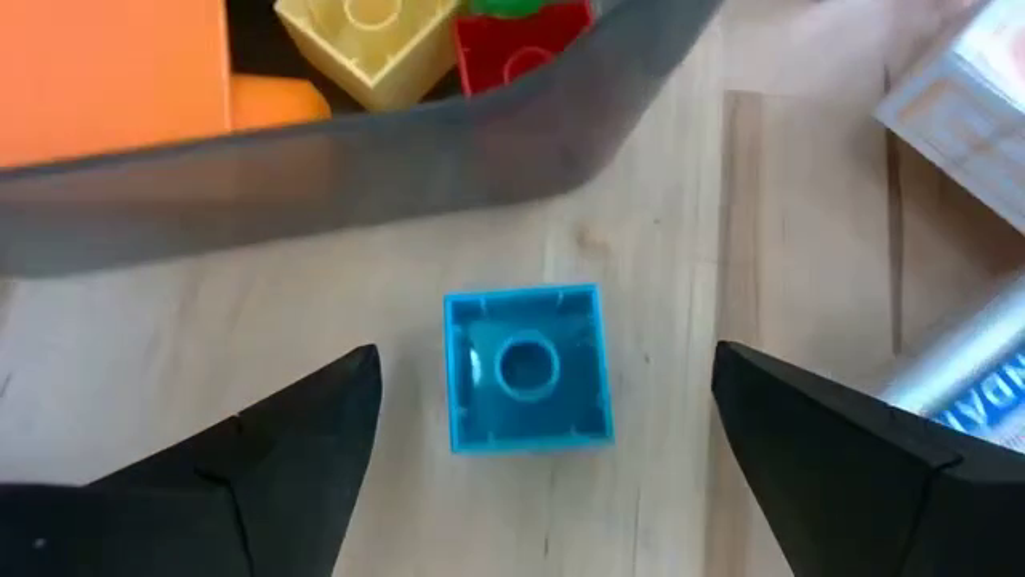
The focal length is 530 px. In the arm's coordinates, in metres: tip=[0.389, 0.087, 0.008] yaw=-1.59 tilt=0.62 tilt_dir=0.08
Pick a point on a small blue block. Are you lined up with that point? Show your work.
Small blue block: pixel (524, 337)
Going straight down, the gripper lands at: (560, 379)
Error right in the image ~ -0.008 m
Error up in the image ~ 0.010 m
Image right, in the arm's axes = (cos(yaw), sin(yaw)) = (cos(-1.59), sin(-1.59)) = (-0.019, -1.000)
Image up, in the arm's axes = (-sin(yaw), cos(yaw)) = (1.000, -0.019)
Move = error right * image right + error up * image up = -0.008 * (-0.019, -1.000) + 0.010 * (1.000, -0.019) = (0.010, 0.008) m
Goal = tip + move = (0.389, 0.087) + (0.010, 0.008) = (0.399, 0.095) m
Length of the move = sqrt(0.010**2 + 0.008**2) = 0.013 m
Lined up (within 0.02 m)? 0.013 < 0.02, so yes
